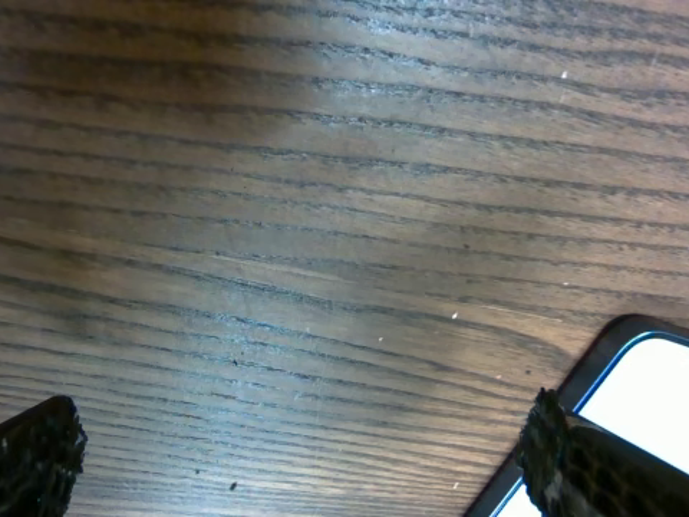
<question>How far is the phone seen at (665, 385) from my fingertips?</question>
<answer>10.1 cm.</answer>
